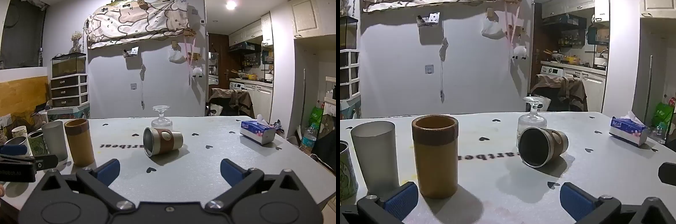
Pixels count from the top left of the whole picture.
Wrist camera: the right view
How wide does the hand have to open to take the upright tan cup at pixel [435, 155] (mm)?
68 millimeters.
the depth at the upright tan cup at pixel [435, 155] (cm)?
31.0 centimeters.
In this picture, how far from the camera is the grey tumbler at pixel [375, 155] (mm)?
300 millimeters.
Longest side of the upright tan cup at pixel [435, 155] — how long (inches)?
5.5 inches.
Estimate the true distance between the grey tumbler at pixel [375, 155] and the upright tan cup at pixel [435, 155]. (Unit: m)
0.097 meters.
